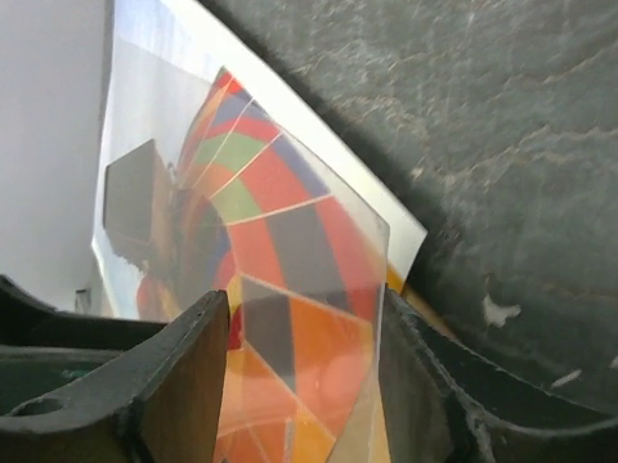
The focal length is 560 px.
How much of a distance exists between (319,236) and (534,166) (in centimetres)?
8.8

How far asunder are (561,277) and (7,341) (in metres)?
0.298

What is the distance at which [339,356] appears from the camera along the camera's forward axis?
0.632ft

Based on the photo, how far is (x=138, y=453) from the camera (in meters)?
0.070

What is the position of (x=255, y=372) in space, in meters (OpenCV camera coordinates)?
(-0.024, 0.064, 0.251)

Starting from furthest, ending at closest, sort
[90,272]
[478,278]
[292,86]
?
[90,272]
[292,86]
[478,278]

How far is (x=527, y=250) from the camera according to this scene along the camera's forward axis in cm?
13.0

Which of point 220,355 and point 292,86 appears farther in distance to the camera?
point 292,86

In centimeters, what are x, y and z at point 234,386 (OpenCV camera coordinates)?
(-3.7, 7.7, 27.5)

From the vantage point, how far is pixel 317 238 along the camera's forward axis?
7.95 inches

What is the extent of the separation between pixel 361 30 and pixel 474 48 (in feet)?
0.166

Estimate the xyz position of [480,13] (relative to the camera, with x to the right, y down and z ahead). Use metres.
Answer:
(0.043, -0.054, 0.139)

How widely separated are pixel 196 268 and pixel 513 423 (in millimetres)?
265

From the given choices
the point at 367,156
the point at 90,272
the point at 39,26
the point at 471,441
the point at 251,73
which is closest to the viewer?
the point at 471,441

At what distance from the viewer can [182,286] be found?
33.3cm

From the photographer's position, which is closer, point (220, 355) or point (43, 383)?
point (220, 355)

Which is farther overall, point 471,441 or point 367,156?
point 367,156

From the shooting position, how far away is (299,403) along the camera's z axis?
0.715 ft

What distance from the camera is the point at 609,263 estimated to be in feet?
0.371

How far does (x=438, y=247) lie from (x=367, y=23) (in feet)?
0.252

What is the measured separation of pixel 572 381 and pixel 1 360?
20.8cm

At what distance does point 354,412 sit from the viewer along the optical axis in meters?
0.185

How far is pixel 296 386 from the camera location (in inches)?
8.61
